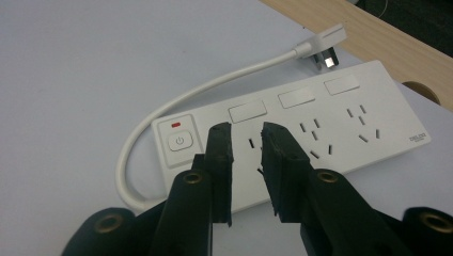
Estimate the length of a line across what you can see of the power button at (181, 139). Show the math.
Real size ≈ 1.8 cm
Edges: (169, 143), (191, 137)
Apparent size = sqrt((191 - 169)^2 + (143 - 137)^2) = 23 px
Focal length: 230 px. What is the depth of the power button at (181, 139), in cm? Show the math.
Depth = focal length * real size / apparent size = 230 * 1.8 / 23 = 18.0 cm
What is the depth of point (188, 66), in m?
0.233
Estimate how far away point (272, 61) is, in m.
0.207
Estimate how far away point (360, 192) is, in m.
0.192
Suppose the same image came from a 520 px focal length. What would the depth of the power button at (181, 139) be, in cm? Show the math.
Depth = focal length * real size / apparent size = 520 * 1.8 / 23 = 40.7 cm
